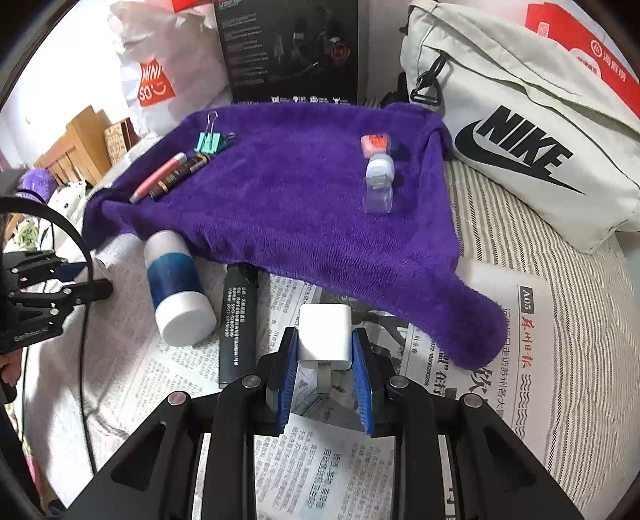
How far back from the lens is the blue-and-white bottle at pixel (176, 288)?
4.7 inches
How far back from the lens is the point at (524, 357)?
4.5 inches
How far back from the lens is the white plug adapter at pixel (325, 336)?
4.4 inches
How far back from the lens is the black bar at pixel (239, 320)?
5.2 inches
How far back from the lens is the point at (283, 291)?
6.0 inches
